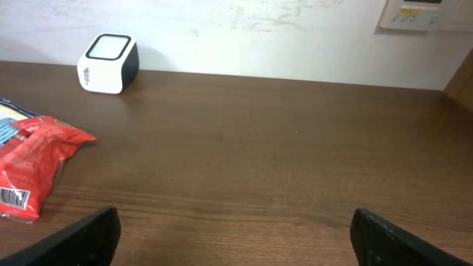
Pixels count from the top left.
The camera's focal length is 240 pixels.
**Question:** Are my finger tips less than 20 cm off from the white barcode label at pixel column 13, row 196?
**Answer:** no

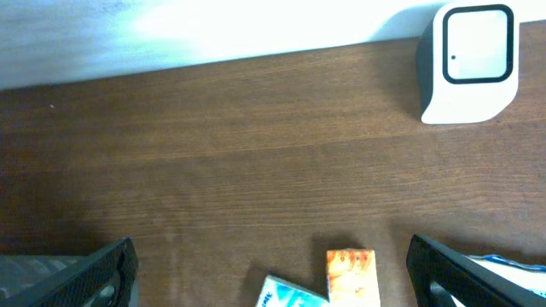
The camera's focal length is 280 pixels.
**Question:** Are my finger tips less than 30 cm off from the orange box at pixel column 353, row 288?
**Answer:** yes

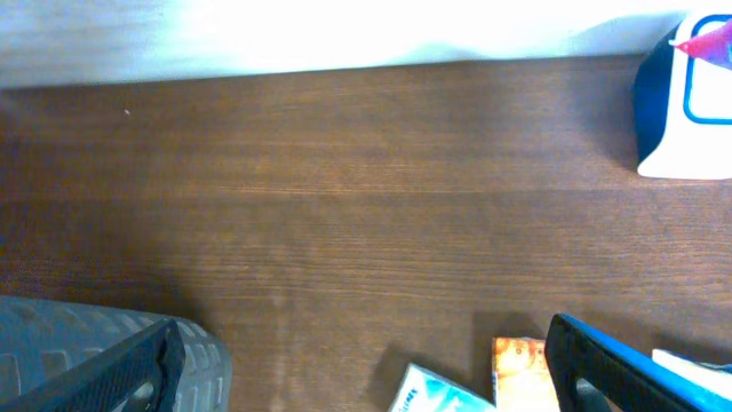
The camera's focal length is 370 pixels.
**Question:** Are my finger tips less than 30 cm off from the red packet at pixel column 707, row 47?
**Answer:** no

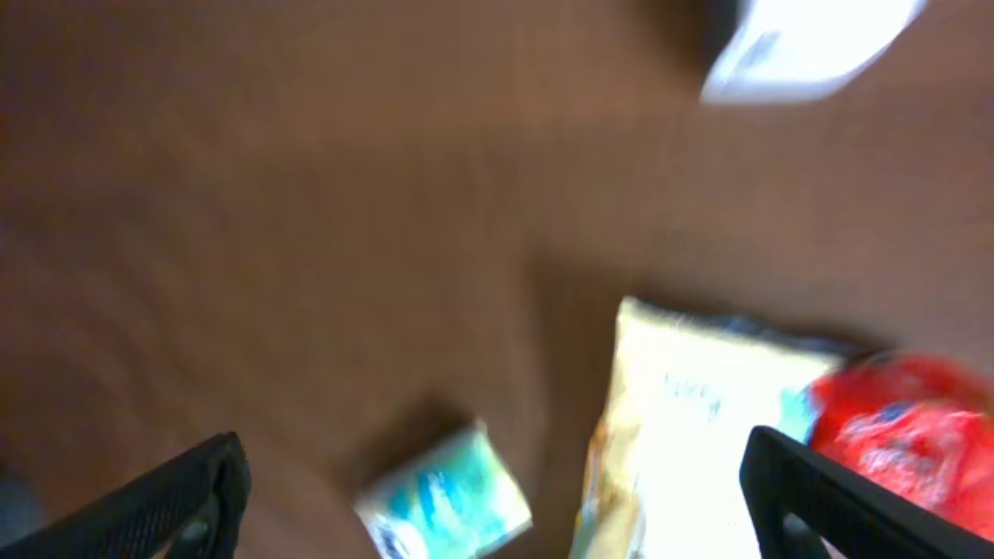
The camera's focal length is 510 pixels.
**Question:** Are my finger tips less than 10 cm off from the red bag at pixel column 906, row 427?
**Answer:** no

